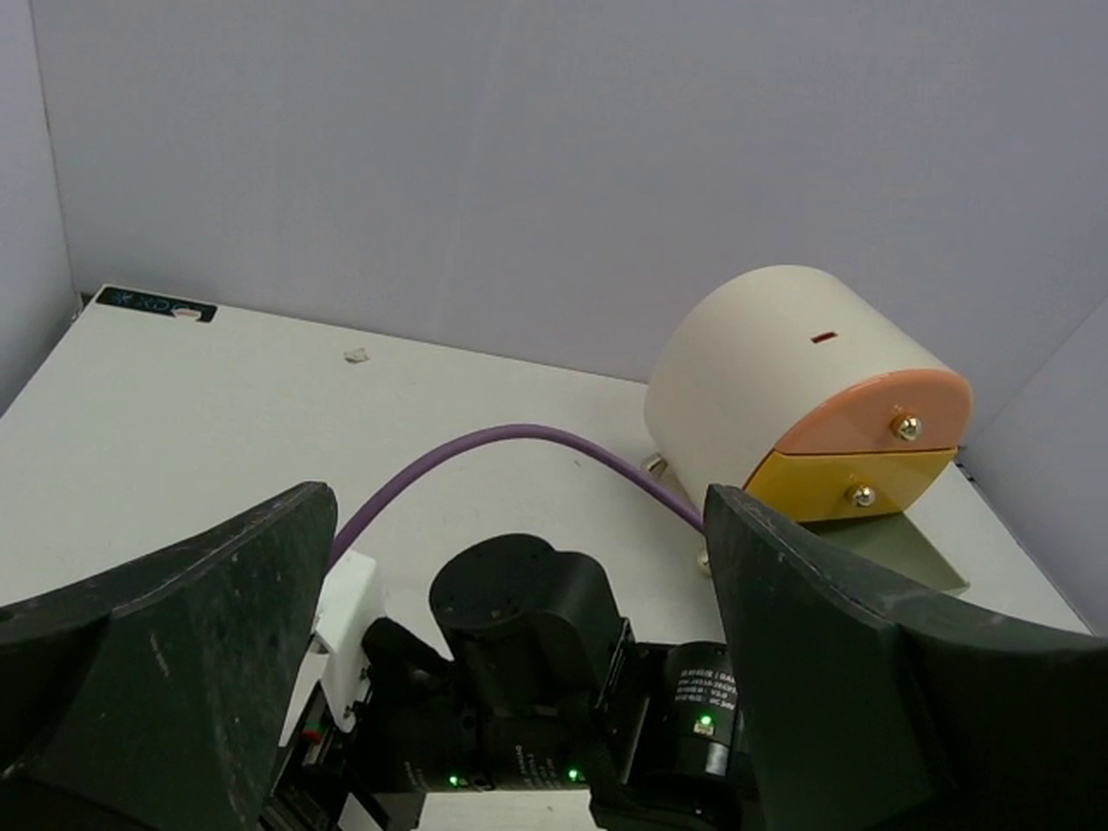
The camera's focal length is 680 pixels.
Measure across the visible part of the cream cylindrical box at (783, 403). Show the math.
Physical span ≈ 26.9 cm
Edge pixels: (681, 323), (908, 502)
Span in pixels = sqrt((908 - 681)^2 + (502 - 323)^2) = 289 px
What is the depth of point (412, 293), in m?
0.759
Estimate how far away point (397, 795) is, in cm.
32.6
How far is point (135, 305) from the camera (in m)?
0.699
